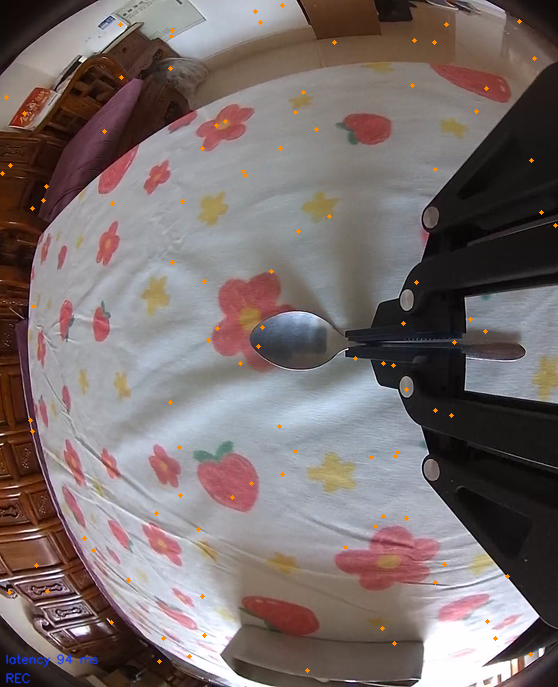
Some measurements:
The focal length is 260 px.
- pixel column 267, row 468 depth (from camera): 14.7 centimeters
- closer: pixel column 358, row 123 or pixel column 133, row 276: Pixel column 358, row 123
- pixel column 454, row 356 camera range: 6.6 centimeters
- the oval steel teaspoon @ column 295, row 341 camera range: 13.5 centimeters
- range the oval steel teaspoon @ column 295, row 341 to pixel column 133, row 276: 15.0 centimeters
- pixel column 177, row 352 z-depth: 16.8 centimeters
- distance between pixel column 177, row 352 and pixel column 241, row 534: 14.0 centimeters
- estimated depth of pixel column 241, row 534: 15.5 centimeters
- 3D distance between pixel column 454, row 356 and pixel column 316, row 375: 8.0 centimeters
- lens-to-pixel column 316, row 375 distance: 13.7 centimeters
